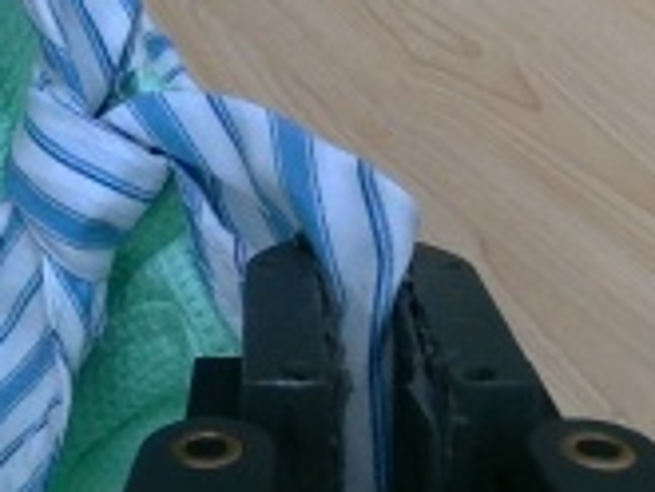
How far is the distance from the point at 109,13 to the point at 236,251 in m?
0.031

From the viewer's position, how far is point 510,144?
25.9 cm

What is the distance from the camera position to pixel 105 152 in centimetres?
9.2

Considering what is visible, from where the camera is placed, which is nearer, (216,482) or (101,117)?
(216,482)

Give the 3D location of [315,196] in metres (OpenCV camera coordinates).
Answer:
(-0.001, -0.005, 0.083)

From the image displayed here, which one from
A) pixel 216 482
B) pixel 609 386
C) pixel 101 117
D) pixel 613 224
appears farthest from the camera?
pixel 613 224

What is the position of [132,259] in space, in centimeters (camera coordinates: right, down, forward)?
(-2.2, 0.2, 9.7)

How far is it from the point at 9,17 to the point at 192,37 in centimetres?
15.0

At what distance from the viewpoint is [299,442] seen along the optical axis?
7.3cm

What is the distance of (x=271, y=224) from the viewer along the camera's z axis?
0.090m

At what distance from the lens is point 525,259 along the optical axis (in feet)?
0.794

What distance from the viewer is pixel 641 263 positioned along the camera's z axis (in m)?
0.246

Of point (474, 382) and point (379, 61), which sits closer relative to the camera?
point (474, 382)

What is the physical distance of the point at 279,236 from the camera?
91 mm

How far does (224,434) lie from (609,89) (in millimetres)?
234

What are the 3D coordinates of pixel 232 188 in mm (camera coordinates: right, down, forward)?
(-10, -6, 90)

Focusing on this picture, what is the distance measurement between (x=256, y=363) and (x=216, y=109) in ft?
0.097

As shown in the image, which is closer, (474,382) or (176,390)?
(474,382)

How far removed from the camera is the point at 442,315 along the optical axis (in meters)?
0.082

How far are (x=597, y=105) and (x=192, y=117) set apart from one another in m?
0.205

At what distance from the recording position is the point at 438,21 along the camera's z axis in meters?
0.276

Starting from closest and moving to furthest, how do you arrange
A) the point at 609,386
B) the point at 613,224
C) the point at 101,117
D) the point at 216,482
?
the point at 216,482, the point at 101,117, the point at 609,386, the point at 613,224
